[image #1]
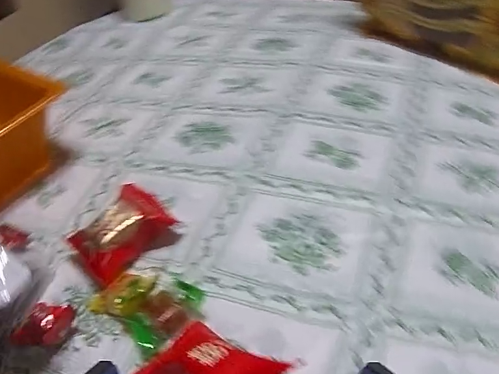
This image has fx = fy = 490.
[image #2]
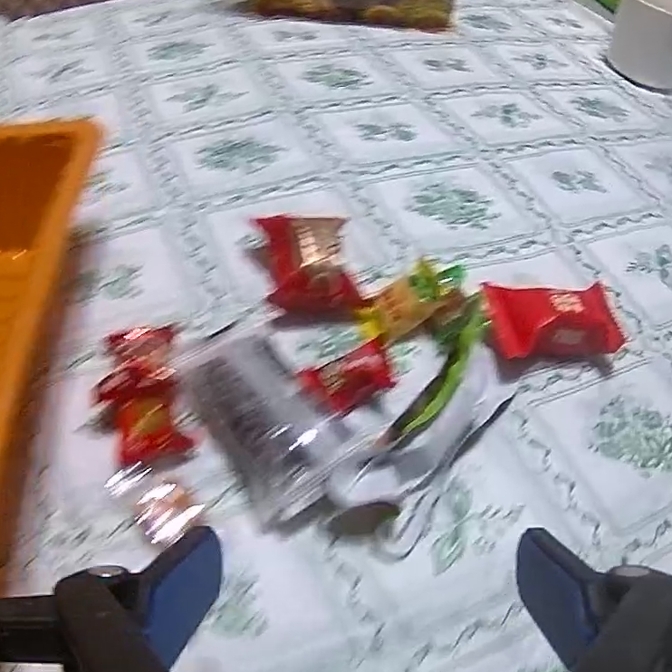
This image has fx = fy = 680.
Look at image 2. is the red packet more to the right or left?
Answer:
right
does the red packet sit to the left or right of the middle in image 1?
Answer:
left
